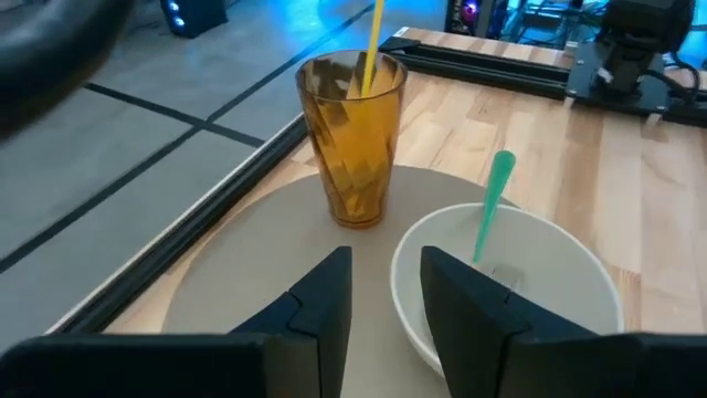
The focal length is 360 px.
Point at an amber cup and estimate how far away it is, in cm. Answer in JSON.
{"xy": [352, 132], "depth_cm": 28.3}
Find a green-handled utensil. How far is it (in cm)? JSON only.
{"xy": [493, 205], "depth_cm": 29.7}
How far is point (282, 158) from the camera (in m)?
0.47
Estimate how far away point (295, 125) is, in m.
0.50
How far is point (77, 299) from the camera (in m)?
1.27
